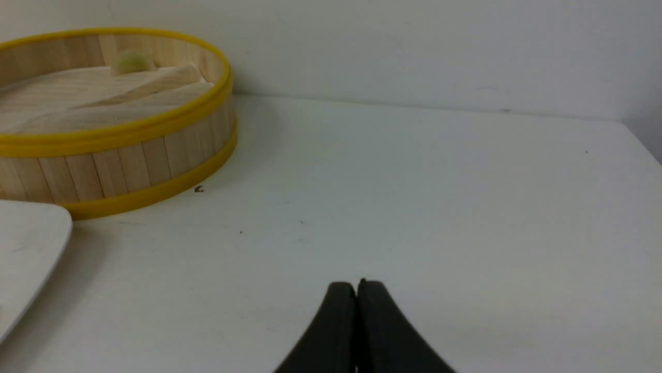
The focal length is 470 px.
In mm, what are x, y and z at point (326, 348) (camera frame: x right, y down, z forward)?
(-3, 27, 83)

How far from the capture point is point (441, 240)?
0.35 meters

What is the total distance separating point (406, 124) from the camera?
495mm

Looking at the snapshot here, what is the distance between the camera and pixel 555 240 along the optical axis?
0.36 m

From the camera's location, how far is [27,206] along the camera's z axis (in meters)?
0.34

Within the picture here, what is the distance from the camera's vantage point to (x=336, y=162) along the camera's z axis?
1.424 ft

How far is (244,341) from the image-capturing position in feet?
0.91

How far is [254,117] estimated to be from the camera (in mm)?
498

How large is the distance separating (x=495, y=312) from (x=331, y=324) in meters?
0.24

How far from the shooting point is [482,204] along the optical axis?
392mm

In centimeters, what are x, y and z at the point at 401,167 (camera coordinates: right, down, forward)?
(5.6, -2.6, 43.3)

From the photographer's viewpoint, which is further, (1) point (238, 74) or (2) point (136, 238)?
(1) point (238, 74)

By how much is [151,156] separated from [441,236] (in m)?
0.23

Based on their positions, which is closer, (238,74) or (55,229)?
(55,229)

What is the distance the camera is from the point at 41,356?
0.27 m

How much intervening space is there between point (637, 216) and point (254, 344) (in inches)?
12.69

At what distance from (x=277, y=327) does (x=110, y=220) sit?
0.17m

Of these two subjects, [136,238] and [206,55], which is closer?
[136,238]

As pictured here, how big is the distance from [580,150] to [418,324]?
285mm

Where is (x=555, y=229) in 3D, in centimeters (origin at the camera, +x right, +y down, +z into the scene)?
(16.8, 2.7, 36.9)

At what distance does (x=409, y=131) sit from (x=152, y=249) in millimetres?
274
